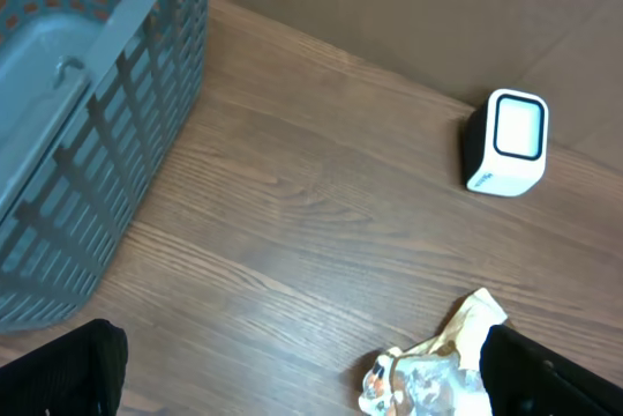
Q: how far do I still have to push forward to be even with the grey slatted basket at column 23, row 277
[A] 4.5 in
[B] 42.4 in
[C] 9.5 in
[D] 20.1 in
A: A
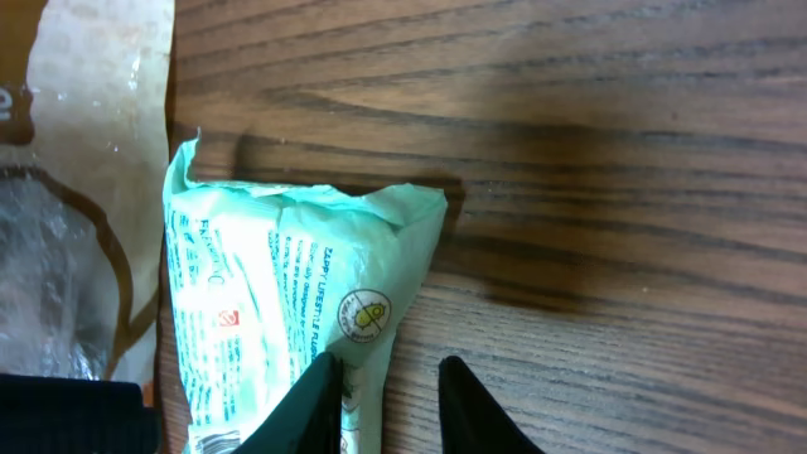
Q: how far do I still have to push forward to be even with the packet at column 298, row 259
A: 0.4 in
